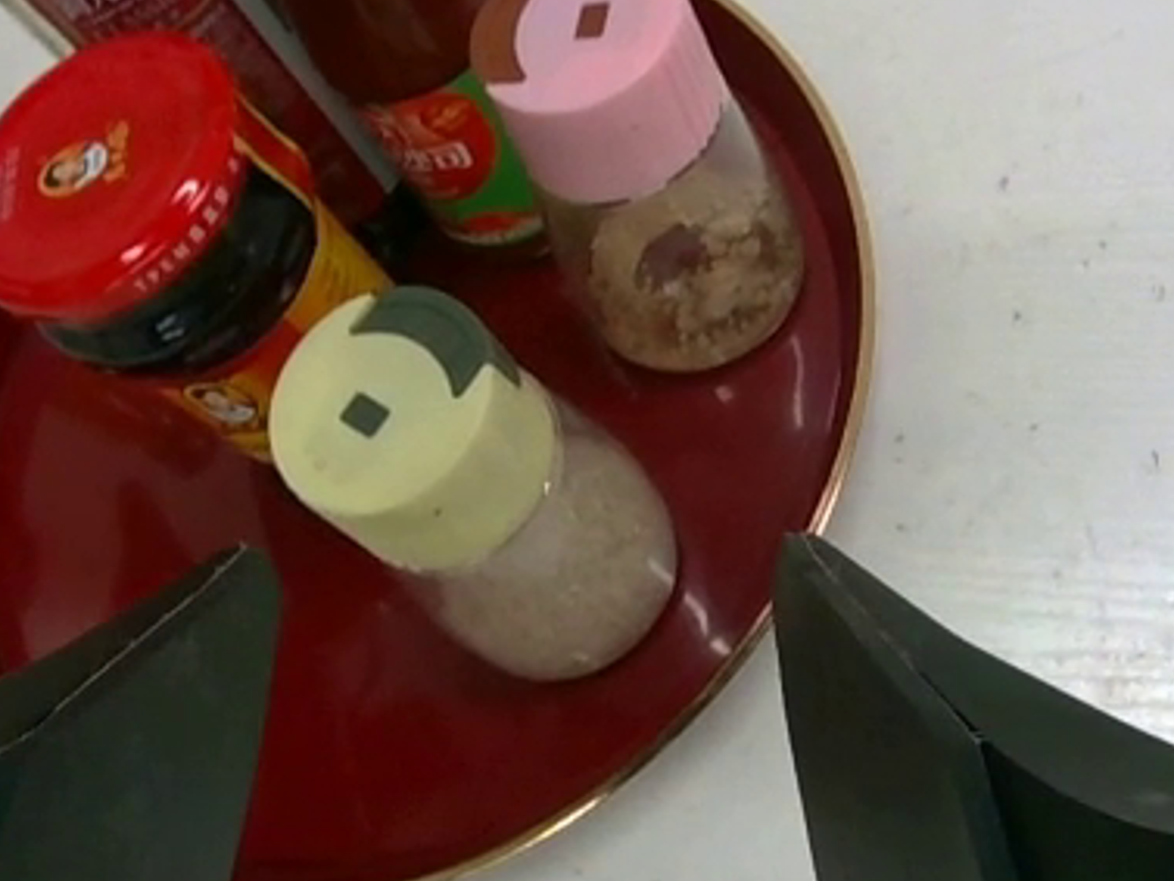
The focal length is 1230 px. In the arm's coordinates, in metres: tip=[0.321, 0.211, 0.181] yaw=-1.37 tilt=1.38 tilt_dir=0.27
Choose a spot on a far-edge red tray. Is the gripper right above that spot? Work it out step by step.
Far-edge red tray: at (63, 493)
Spot straight below the gripper: (784, 805)
Gap right in the image ≈ -0.218 m
Gap up in the image ≈ 0.109 m
Image right, in the arm's axes = (cos(yaw), sin(yaw)) = (cos(-1.37), sin(-1.37)) = (0.199, -0.980)
Image up, in the arm's axes = (-sin(yaw), cos(yaw)) = (0.980, 0.199)
Move = gap right * image right + gap up * image up = -0.218 * (0.199, -0.980) + 0.109 * (0.980, 0.199) = (0.063, 0.235) m
New position = tip + move = (0.321, 0.211) + (0.063, 0.235) = (0.384, 0.446) m
Distance to move = sqrt(0.063^2 + 0.235^2) = 0.243 m
Lined up (within 0.02 m)? 0.243 >= 0.02, so no
